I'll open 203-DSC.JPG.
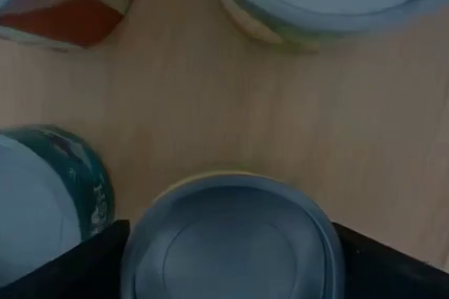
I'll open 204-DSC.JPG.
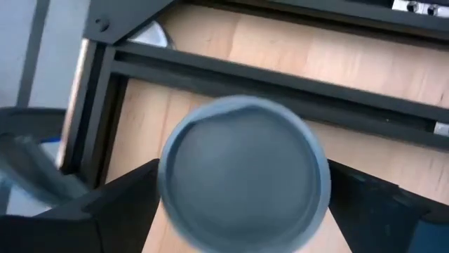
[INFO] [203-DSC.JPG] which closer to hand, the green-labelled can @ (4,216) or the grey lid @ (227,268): the grey lid
